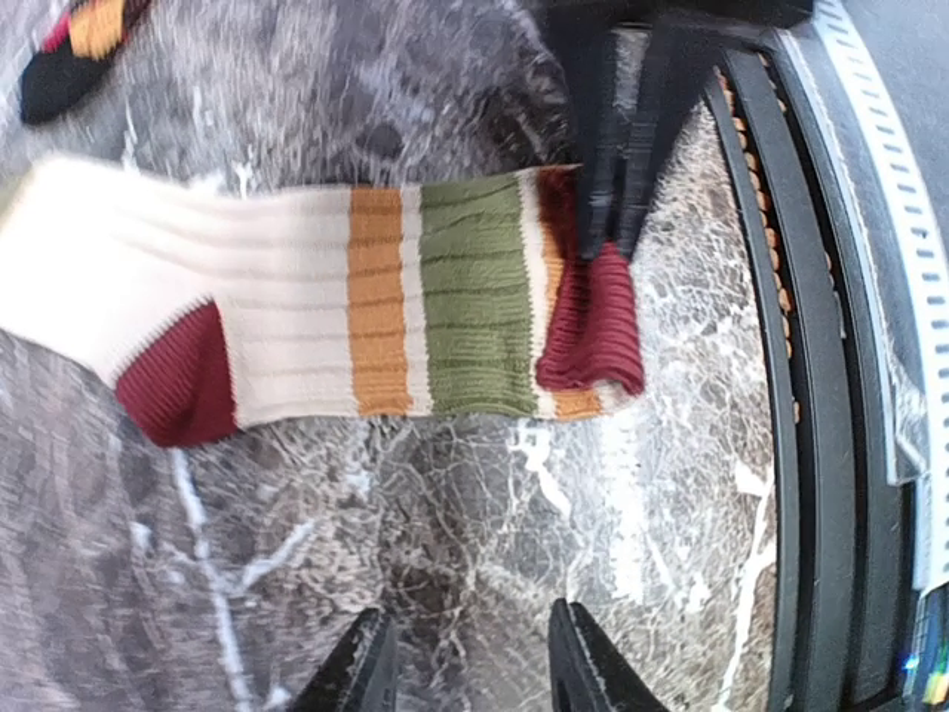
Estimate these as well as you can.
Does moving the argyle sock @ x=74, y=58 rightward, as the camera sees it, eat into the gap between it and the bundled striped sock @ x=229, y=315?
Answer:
yes
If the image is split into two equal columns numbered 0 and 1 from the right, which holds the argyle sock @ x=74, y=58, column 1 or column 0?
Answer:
column 1
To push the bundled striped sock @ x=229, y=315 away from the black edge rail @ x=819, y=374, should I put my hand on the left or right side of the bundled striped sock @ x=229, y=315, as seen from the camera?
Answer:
right
